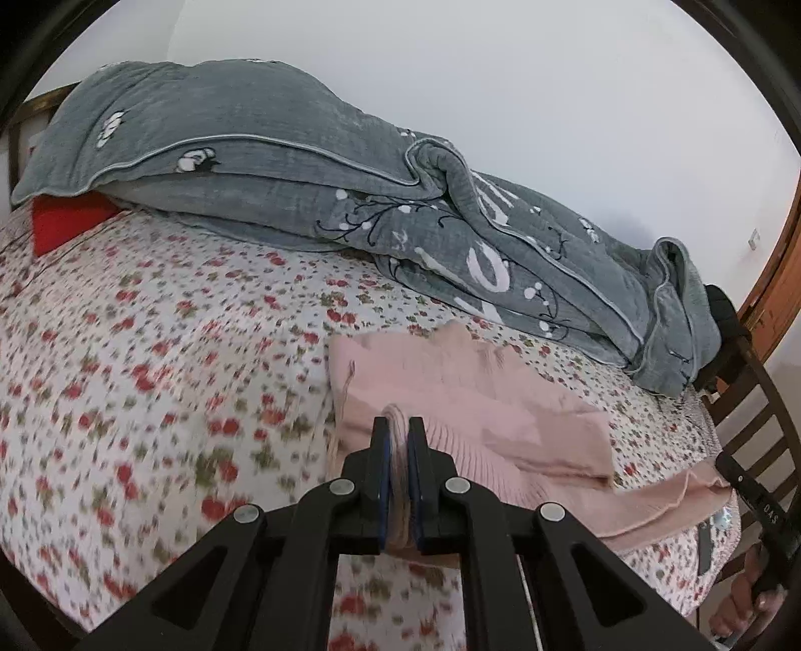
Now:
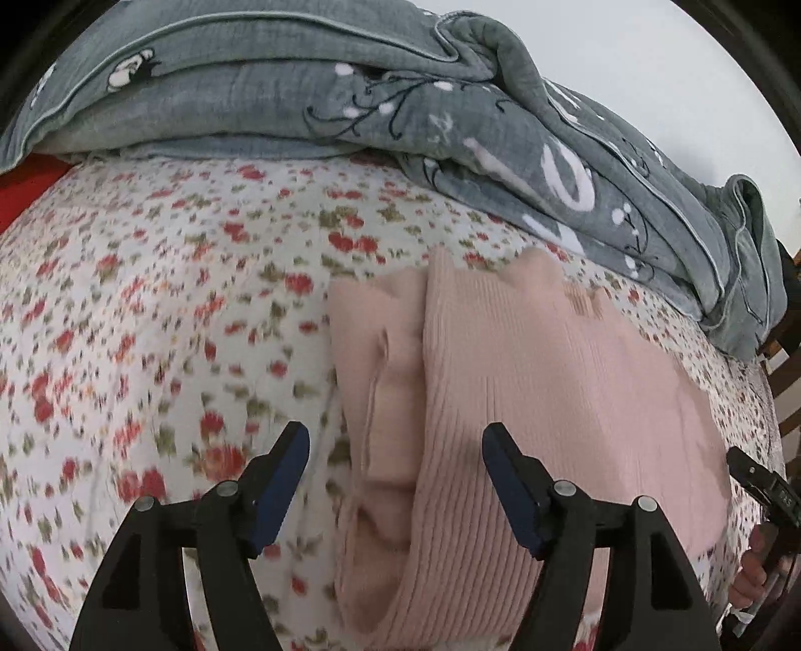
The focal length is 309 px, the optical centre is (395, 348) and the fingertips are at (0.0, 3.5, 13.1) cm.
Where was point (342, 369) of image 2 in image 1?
[335, 378]
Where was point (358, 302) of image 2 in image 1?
[344, 349]
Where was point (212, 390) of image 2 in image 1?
[268, 384]
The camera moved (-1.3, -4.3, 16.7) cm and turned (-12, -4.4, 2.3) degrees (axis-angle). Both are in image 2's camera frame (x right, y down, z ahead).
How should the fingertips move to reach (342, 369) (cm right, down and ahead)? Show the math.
Match in image 1: (335, 378)
Lens distortion: small
Corrected for the turn = (335, 378) rotated by (12, 4.4, -2.3) degrees = (359, 315)
Parallax in y = 315 - 369 = -54 px
Pixels from centre = 315 - 348 = -33 px
Depth = (focal length * move down - pixels from centre * move ahead) / parallax = (309 * (-4.3) - (-33) * 16.7) / (-54) = (-1328.7 - (-551.1)) / (-54) = -777.6 / (-54) = 14.4 cm
Right of the camera = (x - centre x) * depth / focal length = (342 - 395) * 14.4 / 309 = -2.5 cm
Down from the camera = (y - centre y) * depth / focal length = (369 - 348) * 14.4 / 309 = 1.0 cm
Offset = (right, down, depth) - fingertips = (-2.5, 1.0, 14.4) - (0.0, 3.5, 13.1) = (-2.5, -2.5, 1.3) cm
Between the fingers? no
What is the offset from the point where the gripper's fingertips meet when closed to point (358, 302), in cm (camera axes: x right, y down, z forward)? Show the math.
Match in image 1: (344, 349)
Lens distortion: too large to triangulate
Estimated depth: about 16.2 cm
Right of the camera = (x - centre x) * depth / focal length = (358 - 395) * 16.2 / 309 = -1.9 cm
Down from the camera = (y - centre y) * depth / focal length = (302 - 348) * 16.2 / 309 = -2.4 cm
Offset = (right, down, depth) - fingertips = (-1.9, -2.4, 16.2) - (0.0, 3.5, 13.1) = (-1.9, -5.9, 3.1) cm
Between the fingers? no
